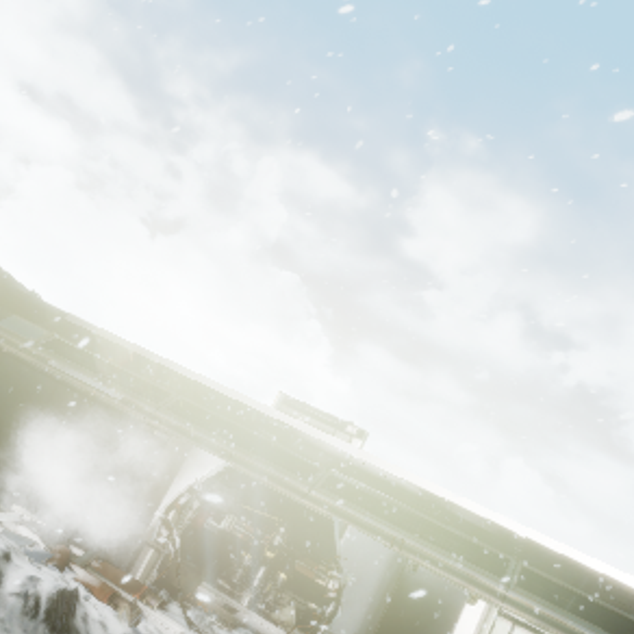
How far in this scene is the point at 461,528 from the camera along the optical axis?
13.9 meters

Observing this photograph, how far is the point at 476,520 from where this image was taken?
14.3m

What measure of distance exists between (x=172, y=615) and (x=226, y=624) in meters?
5.54

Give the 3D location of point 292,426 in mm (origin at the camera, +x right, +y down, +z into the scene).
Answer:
(-663, 2548, 15807)

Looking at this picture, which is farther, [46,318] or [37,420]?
[46,318]

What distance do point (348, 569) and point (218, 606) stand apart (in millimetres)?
8010

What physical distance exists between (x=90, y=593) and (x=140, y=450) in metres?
3.41

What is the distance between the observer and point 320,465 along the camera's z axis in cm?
1357

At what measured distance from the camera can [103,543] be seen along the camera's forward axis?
12.6 metres

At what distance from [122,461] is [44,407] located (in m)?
2.11

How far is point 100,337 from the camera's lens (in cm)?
1742

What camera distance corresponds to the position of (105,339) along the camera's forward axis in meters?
17.4

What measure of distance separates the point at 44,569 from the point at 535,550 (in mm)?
9162

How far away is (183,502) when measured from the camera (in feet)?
40.2

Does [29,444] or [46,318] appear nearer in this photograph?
[29,444]

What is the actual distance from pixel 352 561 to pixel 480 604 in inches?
82.8

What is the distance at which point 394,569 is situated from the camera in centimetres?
1154

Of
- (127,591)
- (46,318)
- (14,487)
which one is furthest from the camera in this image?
(46,318)

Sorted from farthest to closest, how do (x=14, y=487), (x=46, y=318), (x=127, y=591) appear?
(x=46, y=318) → (x=14, y=487) → (x=127, y=591)

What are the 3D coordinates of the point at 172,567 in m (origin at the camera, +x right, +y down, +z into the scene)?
(-4.02, 6.92, 18.41)

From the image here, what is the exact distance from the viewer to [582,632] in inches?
447

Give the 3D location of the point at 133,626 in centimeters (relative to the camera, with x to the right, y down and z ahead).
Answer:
(-289, 485, 1035)
